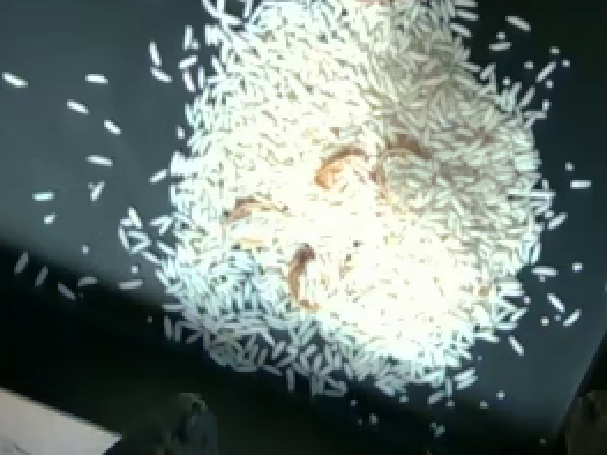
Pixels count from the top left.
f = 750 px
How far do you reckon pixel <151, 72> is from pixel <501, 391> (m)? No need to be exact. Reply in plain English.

I'd say 0.14 metres.

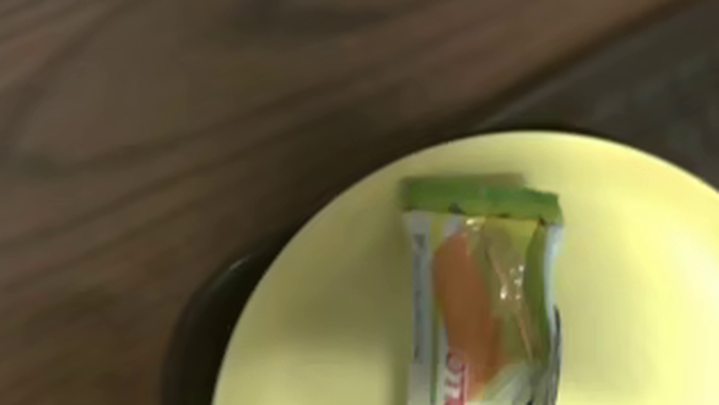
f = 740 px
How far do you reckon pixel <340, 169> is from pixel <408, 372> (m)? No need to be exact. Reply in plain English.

I'd say 0.08 metres.

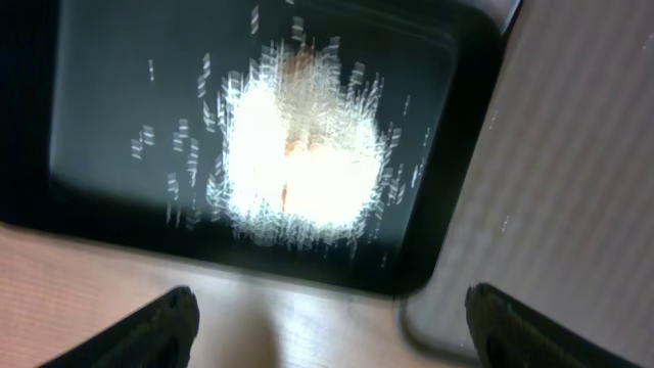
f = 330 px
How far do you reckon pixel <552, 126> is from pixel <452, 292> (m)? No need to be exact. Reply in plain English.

I'd say 0.14 metres.

